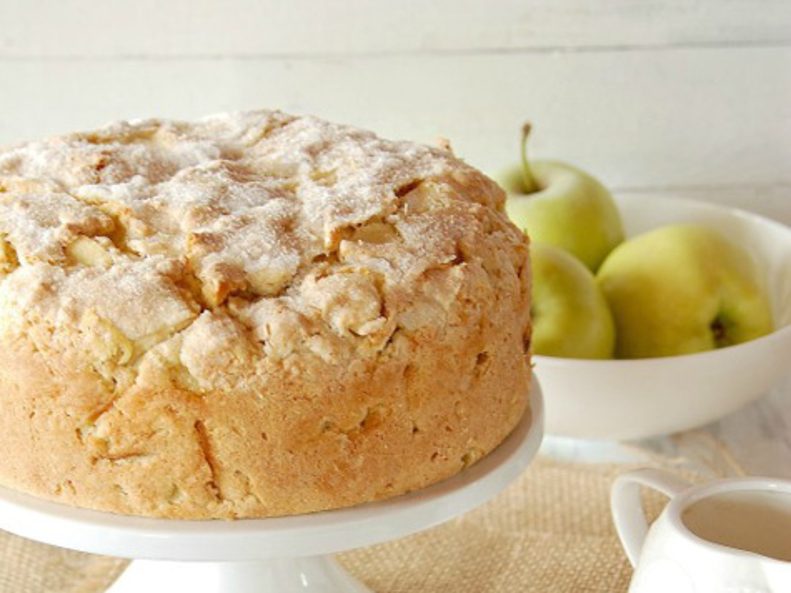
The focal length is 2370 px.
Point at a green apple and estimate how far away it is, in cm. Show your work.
Location: (683, 292)
Opposite edges: (601, 289), (768, 298)
Span in the image = sqrt((768 - 601)**2 + (298 - 289)**2) = 167 px
Physical span ~ 7.3 cm
Depth = focal length * physical span / span in the image = 2370 * 7.3 / 167 = 103.6 cm
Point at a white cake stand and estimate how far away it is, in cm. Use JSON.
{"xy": [233, 588], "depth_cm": 85.5}
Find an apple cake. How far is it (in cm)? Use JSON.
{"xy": [222, 317], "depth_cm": 76.3}
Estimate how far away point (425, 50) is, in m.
1.164
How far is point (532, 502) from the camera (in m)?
0.999
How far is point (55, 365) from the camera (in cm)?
76.4
